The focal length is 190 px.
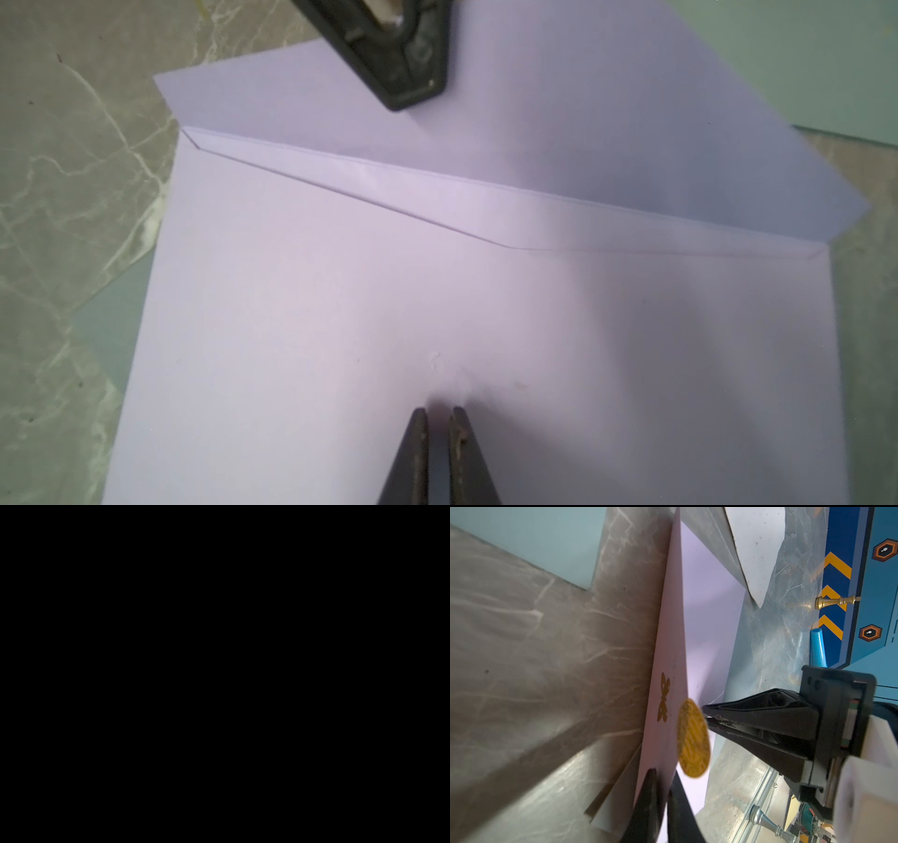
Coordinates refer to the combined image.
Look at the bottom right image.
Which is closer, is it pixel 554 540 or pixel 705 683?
pixel 554 540

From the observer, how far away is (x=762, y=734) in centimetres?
16.1

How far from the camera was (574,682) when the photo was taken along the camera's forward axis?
0.302 feet

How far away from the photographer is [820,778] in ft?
0.469

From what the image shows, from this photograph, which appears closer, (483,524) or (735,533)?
(483,524)

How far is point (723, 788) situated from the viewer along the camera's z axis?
0.244 metres

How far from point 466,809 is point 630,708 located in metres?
0.078

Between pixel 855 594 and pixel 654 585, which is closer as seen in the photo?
pixel 654 585

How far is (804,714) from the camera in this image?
142mm

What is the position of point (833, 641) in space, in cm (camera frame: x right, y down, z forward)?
(50.5, -10.1, 62.7)

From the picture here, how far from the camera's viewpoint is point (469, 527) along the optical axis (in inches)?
2.30

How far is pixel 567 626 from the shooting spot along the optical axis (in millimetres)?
86

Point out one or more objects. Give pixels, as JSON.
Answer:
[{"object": "round gold seal", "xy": [693, 737]}]

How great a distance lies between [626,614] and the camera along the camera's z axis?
108 mm

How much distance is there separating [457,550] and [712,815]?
28.9 cm

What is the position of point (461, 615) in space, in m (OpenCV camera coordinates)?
(-0.074, -0.019, 0.061)

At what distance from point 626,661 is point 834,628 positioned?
0.737 m

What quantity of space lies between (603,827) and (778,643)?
0.326 m
